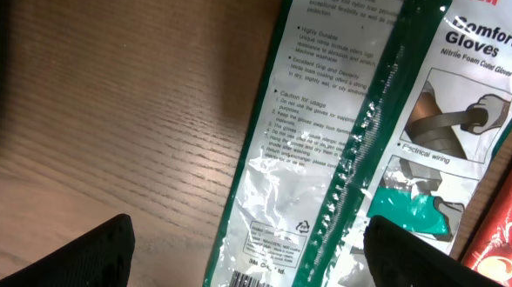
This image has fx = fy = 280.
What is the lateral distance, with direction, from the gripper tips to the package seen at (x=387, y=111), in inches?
right by 2.9 inches
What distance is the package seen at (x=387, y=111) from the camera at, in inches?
5.8 inches
